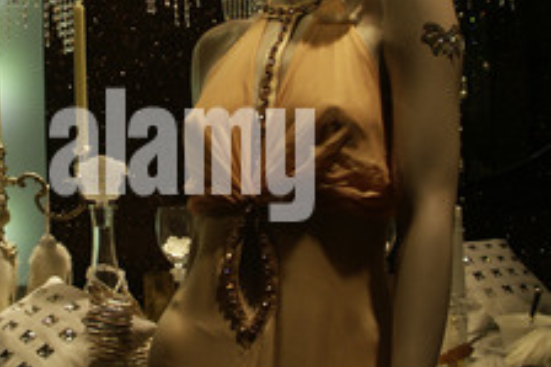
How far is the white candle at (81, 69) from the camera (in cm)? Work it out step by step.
Endpoints: (77, 1), (82, 155)
Actual size: about 31.8 cm
Apparent size = sqrt((82 - 77)^2 + (155 - 1)^2) = 154 px
Focal length: about 970 px
Depth = focal length * actual size / apparent size = 970 * 31.8 / 154 = 200.3 cm
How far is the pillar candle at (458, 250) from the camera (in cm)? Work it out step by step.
Endpoints: (458, 204), (458, 297)
Actual size: about 16.3 cm
Apparent size = 297 - 204 = 93 px
Depth = focal length * actual size / apparent size = 970 * 16.3 / 93 = 170.0 cm
